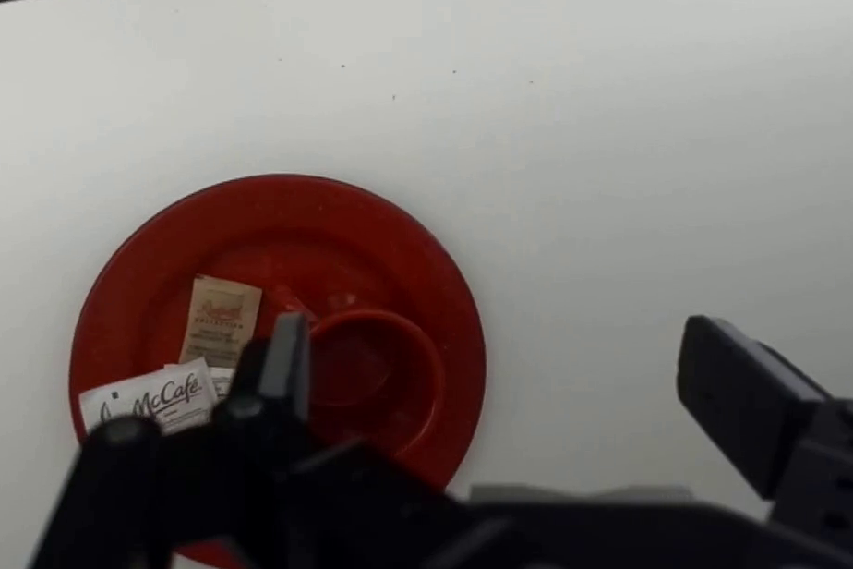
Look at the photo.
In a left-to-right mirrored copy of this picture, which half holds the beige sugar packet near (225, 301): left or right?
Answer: Right.
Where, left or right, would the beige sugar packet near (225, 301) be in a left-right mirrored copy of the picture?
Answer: Right.
